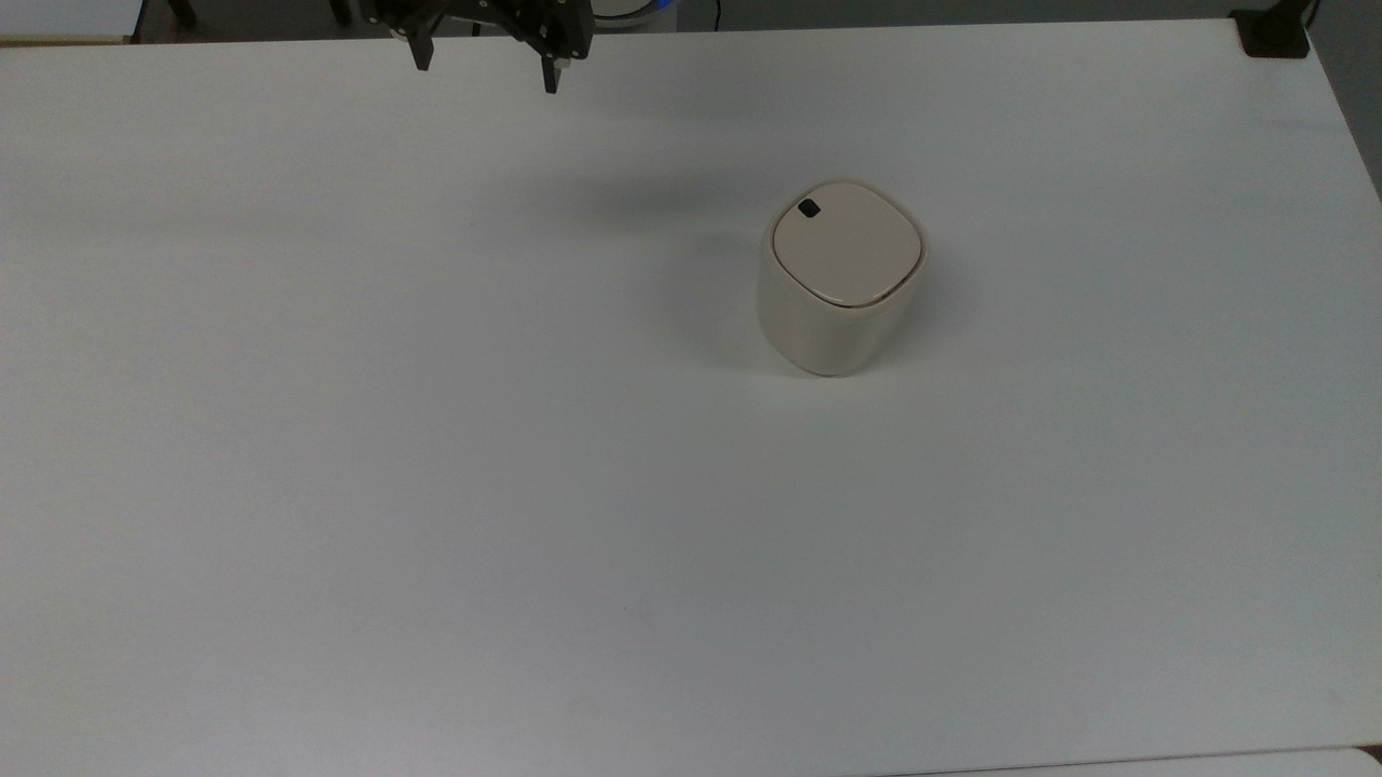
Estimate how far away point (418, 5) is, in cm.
61.4
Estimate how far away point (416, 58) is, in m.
0.67
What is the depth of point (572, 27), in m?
0.62
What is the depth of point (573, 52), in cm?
63.5
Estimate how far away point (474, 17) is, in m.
0.62
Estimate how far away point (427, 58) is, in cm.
68.6
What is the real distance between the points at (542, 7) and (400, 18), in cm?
9.5
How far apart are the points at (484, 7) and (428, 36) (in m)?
0.10
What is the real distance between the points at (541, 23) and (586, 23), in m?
0.03
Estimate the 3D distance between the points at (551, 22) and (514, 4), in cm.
3.9
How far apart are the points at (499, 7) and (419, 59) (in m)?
0.10
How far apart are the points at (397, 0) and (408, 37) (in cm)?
2.4
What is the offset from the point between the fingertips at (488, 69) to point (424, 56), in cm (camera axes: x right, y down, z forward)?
-4.3, -0.6, -1.0
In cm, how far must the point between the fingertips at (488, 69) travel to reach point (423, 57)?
4.5
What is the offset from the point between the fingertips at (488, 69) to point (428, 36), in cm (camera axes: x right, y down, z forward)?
-4.0, -2.0, -1.2
